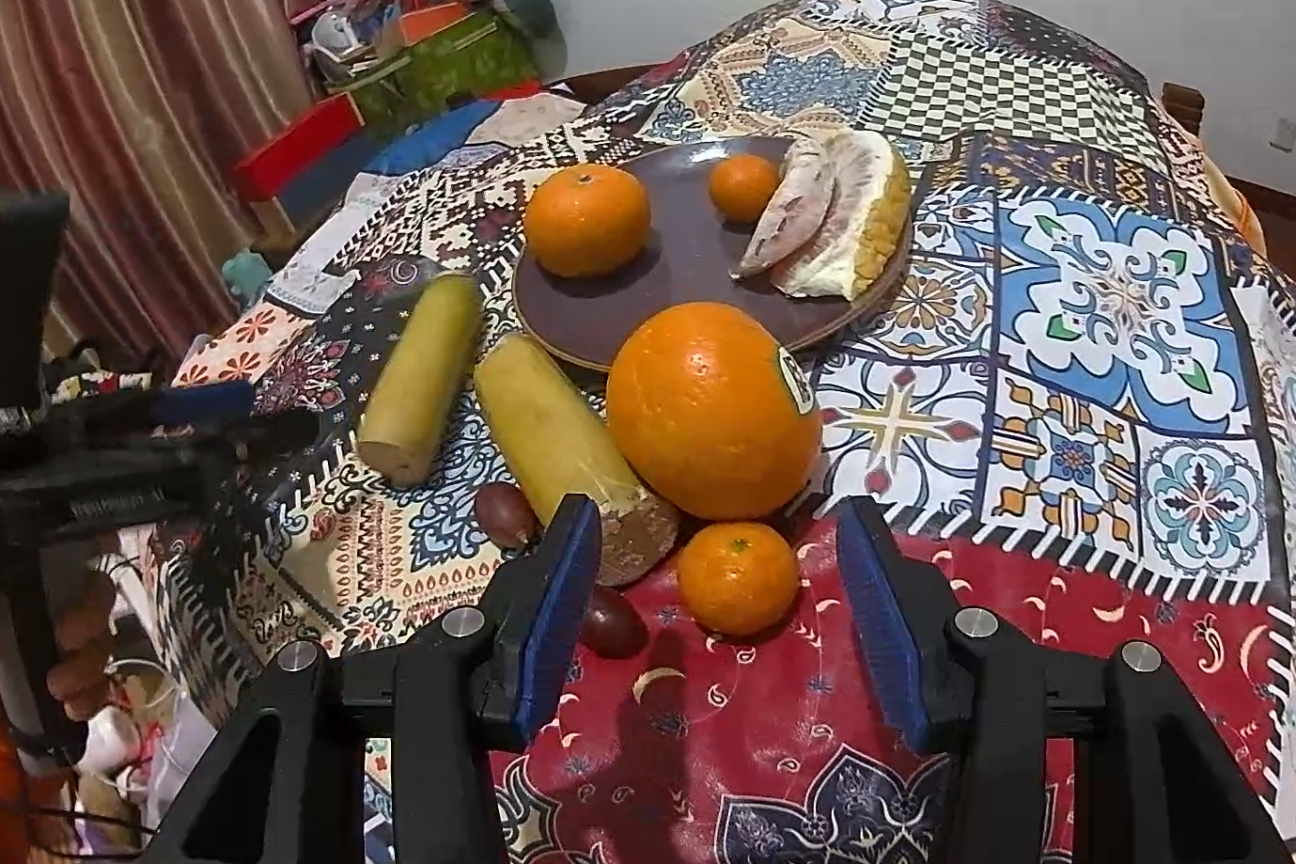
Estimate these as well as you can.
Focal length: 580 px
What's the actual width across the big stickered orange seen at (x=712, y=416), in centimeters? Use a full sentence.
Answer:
The big stickered orange seen at (x=712, y=416) measures 6.5cm across.
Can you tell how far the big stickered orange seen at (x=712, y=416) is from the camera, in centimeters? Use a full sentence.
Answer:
By my estimate, the big stickered orange seen at (x=712, y=416) is 14.8cm from the camera.
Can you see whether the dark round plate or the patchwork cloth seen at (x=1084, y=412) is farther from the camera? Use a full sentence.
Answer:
Between the dark round plate and the patchwork cloth seen at (x=1084, y=412), the more distant from the lens is the dark round plate.
